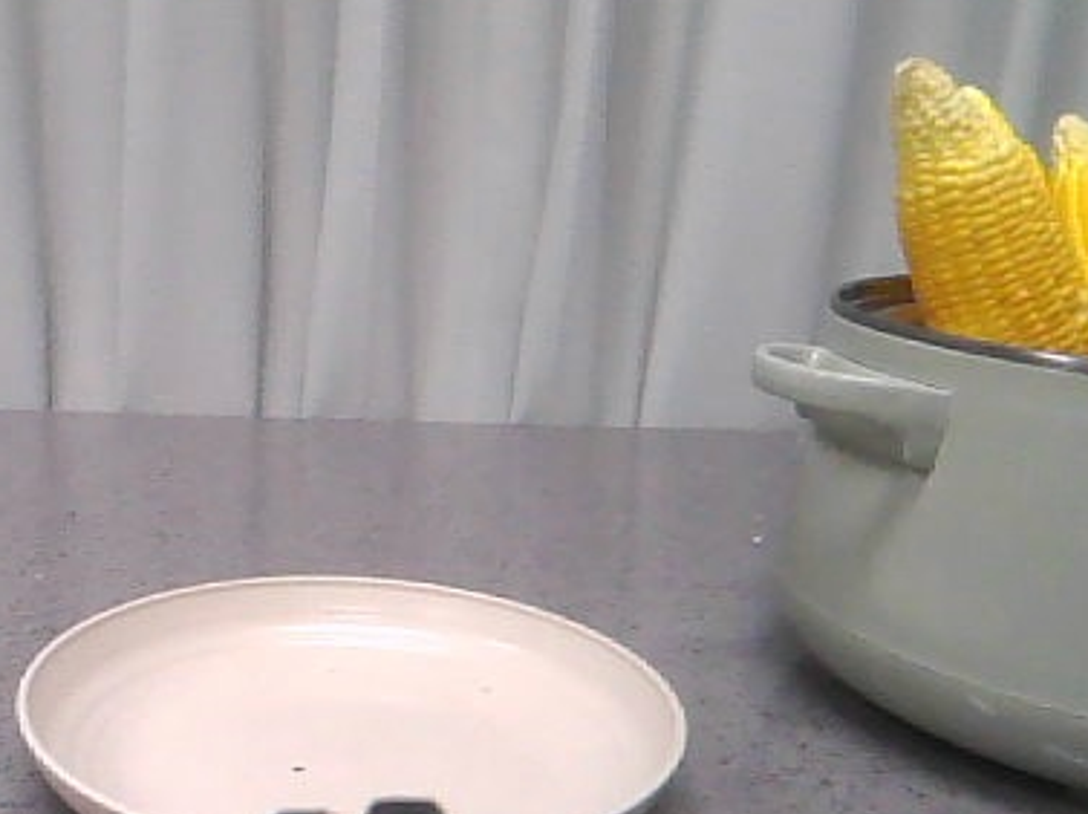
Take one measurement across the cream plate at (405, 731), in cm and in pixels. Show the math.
Real size ≈ 18.7 cm
Opposite edges: (24, 731), (685, 731)
Size in the image = 685 − 24 = 661 px
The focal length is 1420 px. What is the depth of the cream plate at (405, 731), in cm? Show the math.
Depth = focal length × real size / size in the image = 1420 × 18.7 / 661 = 40.2 cm
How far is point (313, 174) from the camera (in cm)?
85.5
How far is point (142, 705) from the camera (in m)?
0.44
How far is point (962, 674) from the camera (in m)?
0.42
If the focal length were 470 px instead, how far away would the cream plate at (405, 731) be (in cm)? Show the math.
Depth = focal length × real size / size in the image = 470 × 18.7 / 661 = 13.3 cm
